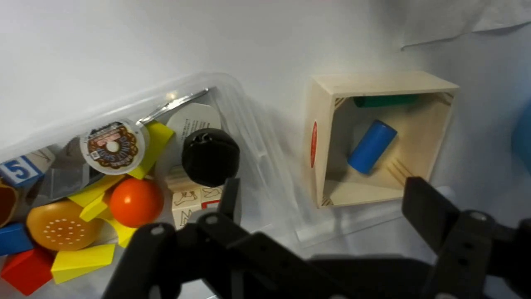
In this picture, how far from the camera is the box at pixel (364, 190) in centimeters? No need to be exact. 37 centimeters.
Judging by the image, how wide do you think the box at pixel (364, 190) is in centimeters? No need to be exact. 15 centimeters.
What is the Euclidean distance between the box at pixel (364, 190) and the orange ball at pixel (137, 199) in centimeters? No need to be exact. 26 centimeters.
